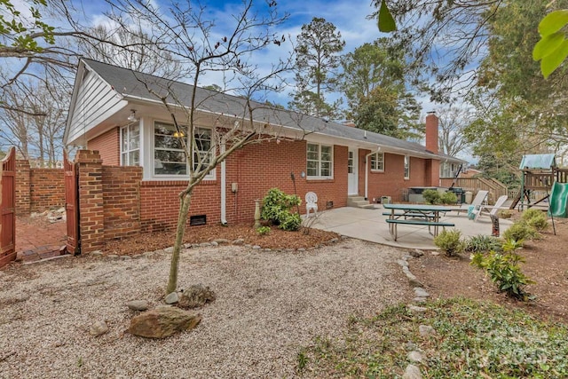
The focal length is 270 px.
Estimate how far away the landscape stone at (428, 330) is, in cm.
243.6
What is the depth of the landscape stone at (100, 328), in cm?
246.1
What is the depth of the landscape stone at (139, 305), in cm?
285.9
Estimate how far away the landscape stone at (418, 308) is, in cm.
287.6
